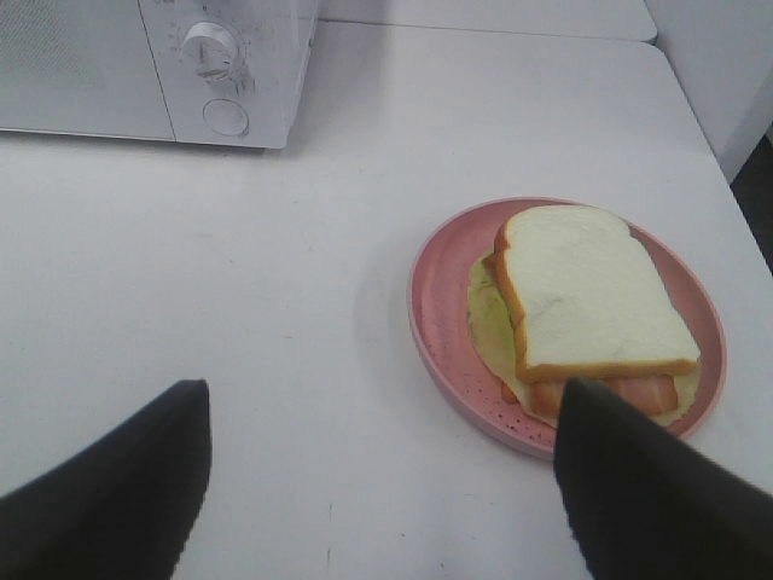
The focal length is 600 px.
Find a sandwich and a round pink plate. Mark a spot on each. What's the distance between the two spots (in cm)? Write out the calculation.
Sandwich: pixel (568, 299), depth ≈ 38.6 cm
Round pink plate: pixel (463, 238), depth ≈ 45.7 cm
Difference in the image plane ≈ 7.1 cm
Depth difference = 45.7 − 38.6 = 7.1 cm
Total distance = √(difference in the image plane² + depth difference²) = √(7.1² + 7.1²) = 10.0 cm
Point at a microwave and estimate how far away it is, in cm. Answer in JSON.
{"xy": [184, 71], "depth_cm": 45.9}
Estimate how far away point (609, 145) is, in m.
0.564
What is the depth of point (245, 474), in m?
0.356
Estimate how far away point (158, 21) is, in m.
0.428
